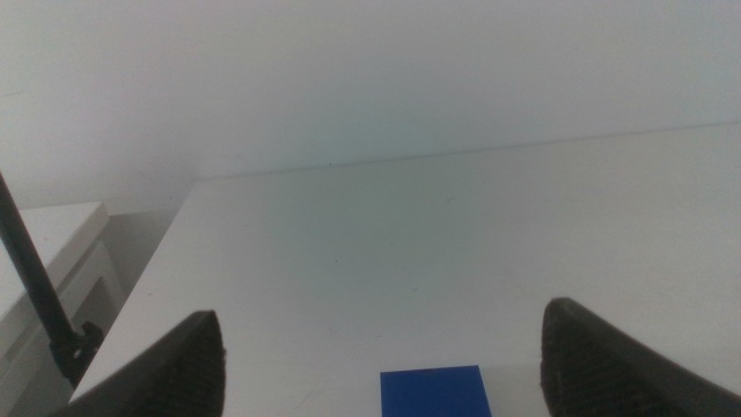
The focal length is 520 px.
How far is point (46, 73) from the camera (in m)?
0.571
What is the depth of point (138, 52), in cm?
56.2
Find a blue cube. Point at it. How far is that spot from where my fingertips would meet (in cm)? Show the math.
Where the fingertips would meet: pixel (387, 345), depth ≈ 11.9 cm
Blue cube: pixel (434, 392), depth ≈ 25.5 cm
Ahead = object depth − fingertip depth = 25.5 − 11.9 = 13.6 cm
Right of the fingertips ≈ 2.7 cm
Down from the fingertips ≈ 5.8 cm
Distance = √(ahead² + right² + down²) = √(13.6² + 2.7² + 5.8²) = 15.0 cm
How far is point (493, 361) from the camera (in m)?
0.339
